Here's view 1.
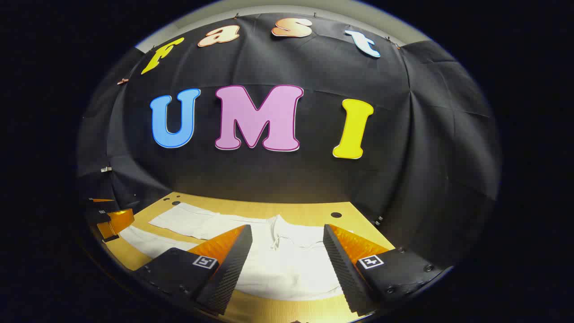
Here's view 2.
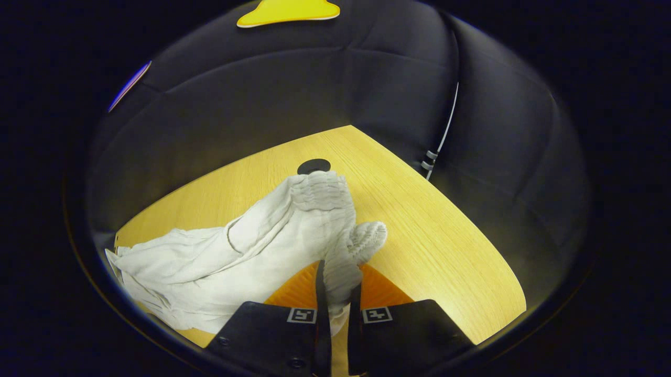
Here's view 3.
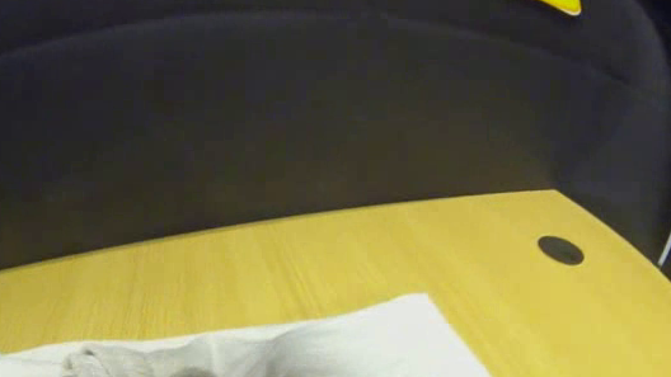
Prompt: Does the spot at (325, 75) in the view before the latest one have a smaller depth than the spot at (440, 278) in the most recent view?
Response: Yep

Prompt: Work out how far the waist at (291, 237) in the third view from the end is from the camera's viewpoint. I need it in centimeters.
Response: Roughly 44cm

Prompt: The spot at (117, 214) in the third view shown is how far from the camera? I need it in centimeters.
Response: Roughly 35cm

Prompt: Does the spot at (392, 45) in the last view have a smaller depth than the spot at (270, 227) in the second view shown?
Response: Nope

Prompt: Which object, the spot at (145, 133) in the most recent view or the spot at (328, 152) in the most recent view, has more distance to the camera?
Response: The spot at (328, 152) in the most recent view

